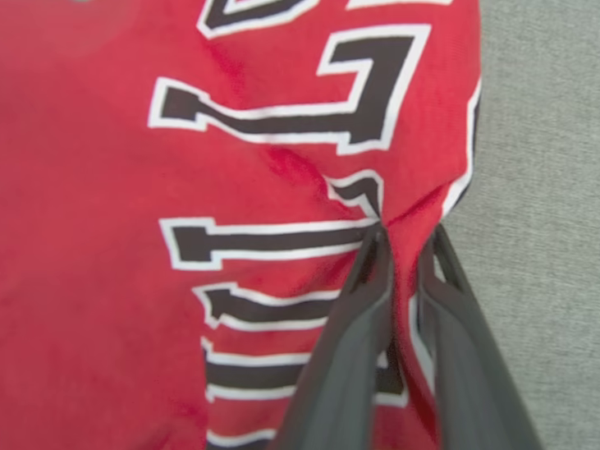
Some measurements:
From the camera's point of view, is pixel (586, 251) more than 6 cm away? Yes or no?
yes
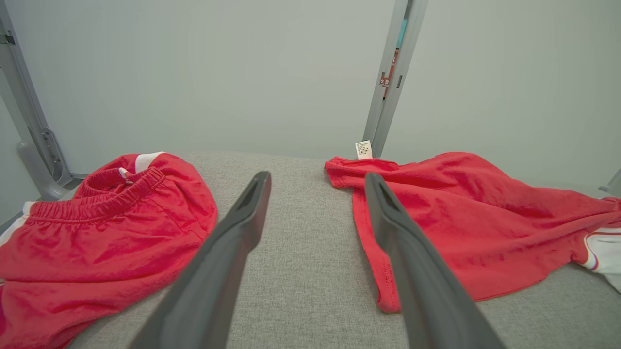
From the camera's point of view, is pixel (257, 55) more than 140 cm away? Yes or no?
no
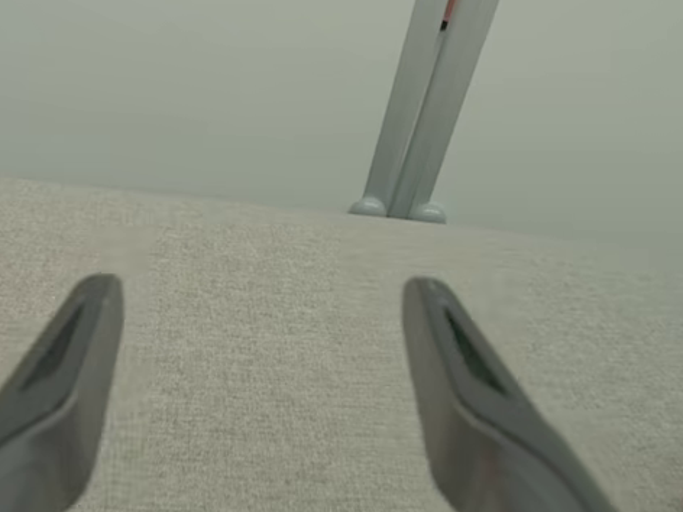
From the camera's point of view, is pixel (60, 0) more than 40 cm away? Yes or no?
yes
